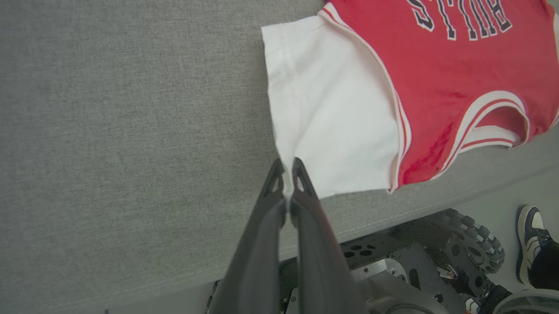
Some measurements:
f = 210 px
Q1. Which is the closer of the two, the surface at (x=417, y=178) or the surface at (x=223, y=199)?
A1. the surface at (x=223, y=199)

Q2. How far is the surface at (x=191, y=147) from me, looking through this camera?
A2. approx. 14.9 cm

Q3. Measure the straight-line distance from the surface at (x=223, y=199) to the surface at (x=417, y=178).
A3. approx. 16.4 cm

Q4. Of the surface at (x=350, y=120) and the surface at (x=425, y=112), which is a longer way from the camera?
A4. the surface at (x=425, y=112)

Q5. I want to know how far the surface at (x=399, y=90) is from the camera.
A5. approx. 18.0 cm

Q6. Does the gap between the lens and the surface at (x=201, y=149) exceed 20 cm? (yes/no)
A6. no

